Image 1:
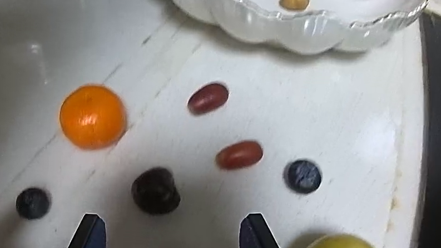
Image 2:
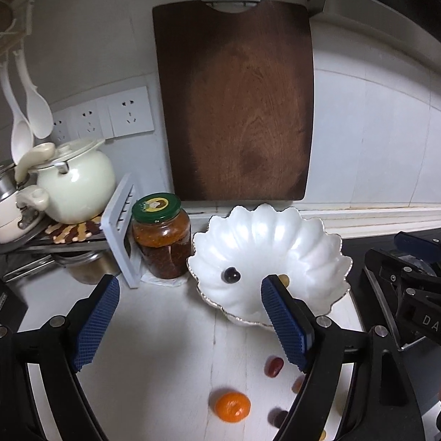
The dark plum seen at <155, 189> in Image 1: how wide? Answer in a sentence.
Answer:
That'd be about 1.0 inches.
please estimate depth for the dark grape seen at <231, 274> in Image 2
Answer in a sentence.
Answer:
It's roughly 14.5 inches from the lens.
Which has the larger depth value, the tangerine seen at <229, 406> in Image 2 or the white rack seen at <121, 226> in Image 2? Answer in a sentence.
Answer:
I'd go with the white rack.
